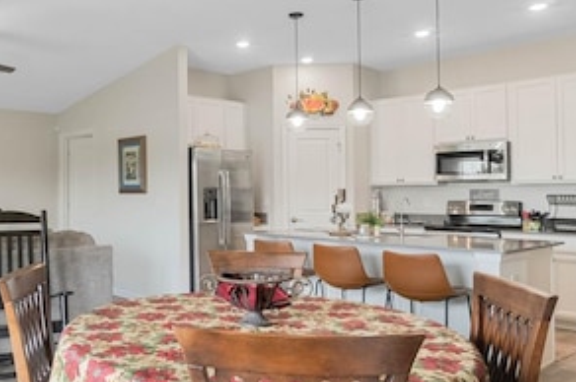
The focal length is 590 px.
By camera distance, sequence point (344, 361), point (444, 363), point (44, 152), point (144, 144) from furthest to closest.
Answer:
point (44, 152)
point (144, 144)
point (444, 363)
point (344, 361)

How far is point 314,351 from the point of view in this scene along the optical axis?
1172mm

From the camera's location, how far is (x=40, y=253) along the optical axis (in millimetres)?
3955

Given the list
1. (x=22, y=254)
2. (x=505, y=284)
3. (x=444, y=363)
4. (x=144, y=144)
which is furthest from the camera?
(x=144, y=144)

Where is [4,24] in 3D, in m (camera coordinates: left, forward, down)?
(2.46, 4.77, -1.46)

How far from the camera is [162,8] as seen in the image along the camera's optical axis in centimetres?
482

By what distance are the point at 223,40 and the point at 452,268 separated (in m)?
3.08

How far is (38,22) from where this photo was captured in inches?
191

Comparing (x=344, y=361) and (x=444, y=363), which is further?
(x=444, y=363)

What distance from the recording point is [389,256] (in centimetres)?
394

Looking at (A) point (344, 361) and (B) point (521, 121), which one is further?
(B) point (521, 121)

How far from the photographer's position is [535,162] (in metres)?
6.26

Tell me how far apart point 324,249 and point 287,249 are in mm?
290

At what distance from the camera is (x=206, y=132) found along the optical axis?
6494mm

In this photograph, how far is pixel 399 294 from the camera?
13.0 ft

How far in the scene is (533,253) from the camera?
4.30m

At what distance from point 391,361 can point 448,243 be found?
10.3ft

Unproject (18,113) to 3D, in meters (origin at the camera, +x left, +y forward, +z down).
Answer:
(3.50, 7.15, -1.02)

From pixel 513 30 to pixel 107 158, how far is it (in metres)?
4.37

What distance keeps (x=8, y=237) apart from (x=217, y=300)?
2007 millimetres

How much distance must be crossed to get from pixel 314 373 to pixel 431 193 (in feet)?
20.5

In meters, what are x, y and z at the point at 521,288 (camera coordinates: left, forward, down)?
(-0.64, 1.85, 0.28)
